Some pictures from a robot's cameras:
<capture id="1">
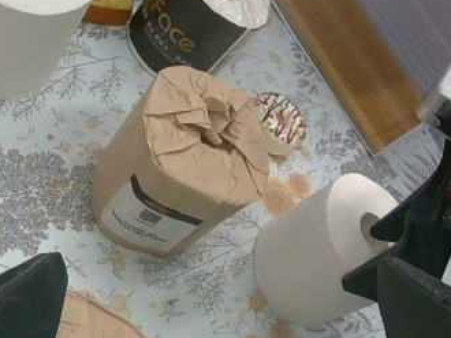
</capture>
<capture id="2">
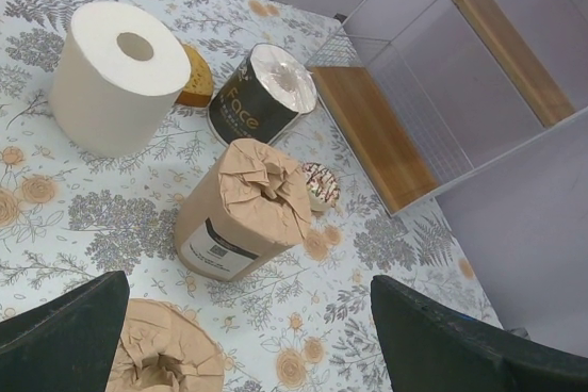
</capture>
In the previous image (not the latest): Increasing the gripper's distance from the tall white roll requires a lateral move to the left.
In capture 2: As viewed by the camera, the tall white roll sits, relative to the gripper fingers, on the left.
